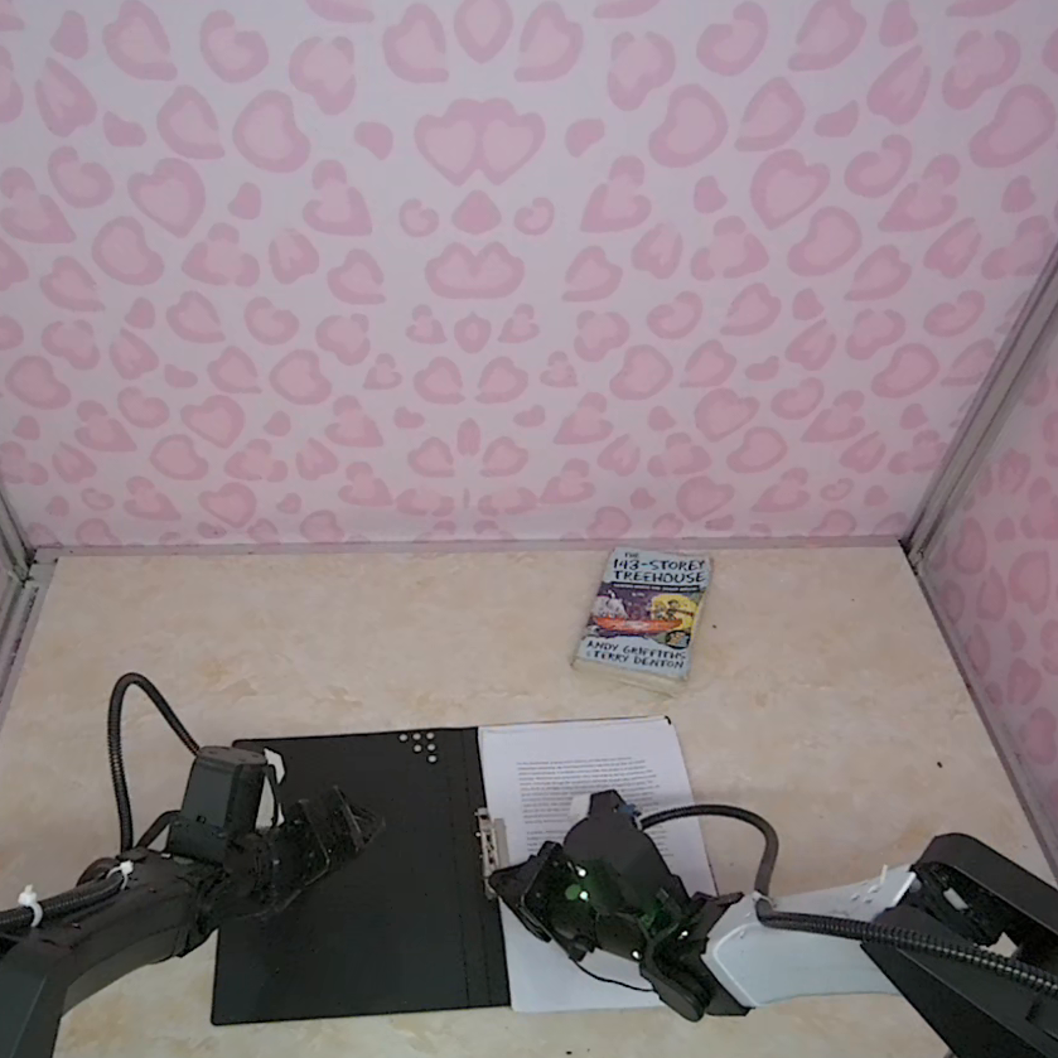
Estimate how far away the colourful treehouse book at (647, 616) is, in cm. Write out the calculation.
Opposite edges: (589, 602), (705, 630)
Real size: about 13.9 cm
Apparent size = sqrt((705 - 589)^2 + (630 - 602)^2) = 119 px
Focal length: about 940 px
Depth = focal length * real size / apparent size = 940 * 13.9 / 119 = 109.8 cm
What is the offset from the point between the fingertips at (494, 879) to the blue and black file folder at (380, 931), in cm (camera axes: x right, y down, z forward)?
-11.1, 4.7, -1.1
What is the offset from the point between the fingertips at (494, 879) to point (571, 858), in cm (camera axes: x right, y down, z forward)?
4.4, -6.7, -19.0
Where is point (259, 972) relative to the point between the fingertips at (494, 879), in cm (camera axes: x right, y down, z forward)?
-22.4, 8.0, -2.9
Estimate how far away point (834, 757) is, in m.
1.034
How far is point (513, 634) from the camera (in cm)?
115.2
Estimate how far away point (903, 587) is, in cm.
121.4
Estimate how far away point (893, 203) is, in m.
0.934
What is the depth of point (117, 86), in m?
0.849
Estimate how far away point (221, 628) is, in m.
1.166
